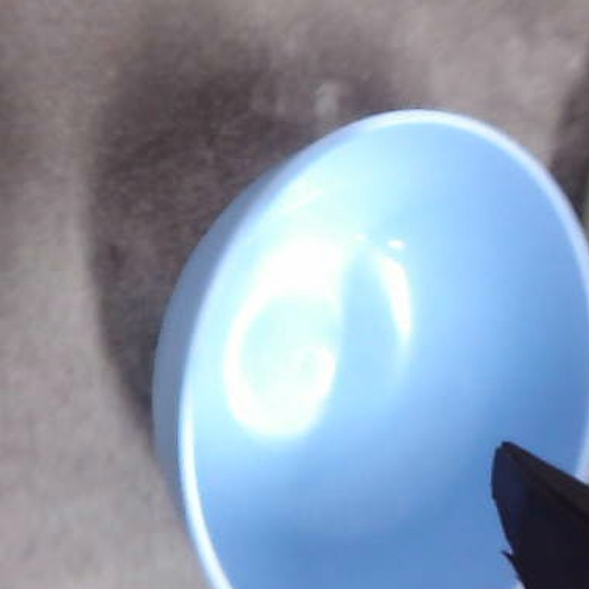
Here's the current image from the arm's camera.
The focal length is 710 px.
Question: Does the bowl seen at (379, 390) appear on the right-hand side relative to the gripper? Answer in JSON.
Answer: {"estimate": true}

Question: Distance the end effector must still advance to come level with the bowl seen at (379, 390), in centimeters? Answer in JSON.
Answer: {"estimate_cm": 9.7}

